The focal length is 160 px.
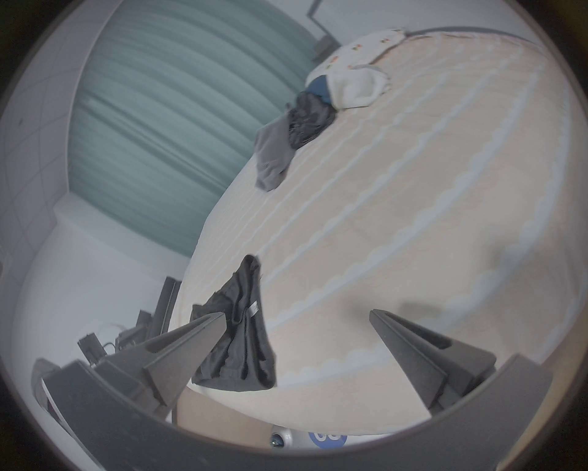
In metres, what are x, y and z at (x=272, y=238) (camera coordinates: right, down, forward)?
(-0.042, 0.005, 0.308)

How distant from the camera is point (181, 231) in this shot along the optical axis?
2.028 metres

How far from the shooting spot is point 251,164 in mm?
979

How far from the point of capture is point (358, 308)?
0.131 metres

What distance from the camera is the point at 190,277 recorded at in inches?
33.42

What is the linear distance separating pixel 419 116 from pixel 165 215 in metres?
2.528

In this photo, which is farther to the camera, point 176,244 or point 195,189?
point 176,244

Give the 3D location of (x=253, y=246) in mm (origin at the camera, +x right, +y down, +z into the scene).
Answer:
(-91, 25, 354)

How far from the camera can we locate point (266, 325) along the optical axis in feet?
0.691

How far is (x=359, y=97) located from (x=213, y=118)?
4.766 feet

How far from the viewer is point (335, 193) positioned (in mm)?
229

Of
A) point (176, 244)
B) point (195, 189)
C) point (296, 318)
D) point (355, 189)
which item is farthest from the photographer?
point (176, 244)

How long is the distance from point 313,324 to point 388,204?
15.2 cm

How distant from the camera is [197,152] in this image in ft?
4.384

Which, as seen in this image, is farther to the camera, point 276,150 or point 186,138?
point 186,138

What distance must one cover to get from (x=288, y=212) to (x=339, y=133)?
0.208 metres

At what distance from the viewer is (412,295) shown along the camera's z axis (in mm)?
102

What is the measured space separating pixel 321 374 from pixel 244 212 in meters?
0.499

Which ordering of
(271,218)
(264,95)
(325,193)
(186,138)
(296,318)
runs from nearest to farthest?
(296,318)
(325,193)
(271,218)
(264,95)
(186,138)

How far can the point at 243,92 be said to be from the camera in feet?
3.386

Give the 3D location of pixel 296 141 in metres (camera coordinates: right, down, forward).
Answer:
(0.009, -0.272, 0.418)

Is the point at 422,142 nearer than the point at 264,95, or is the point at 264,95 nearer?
the point at 422,142

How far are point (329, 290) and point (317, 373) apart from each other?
0.085 metres
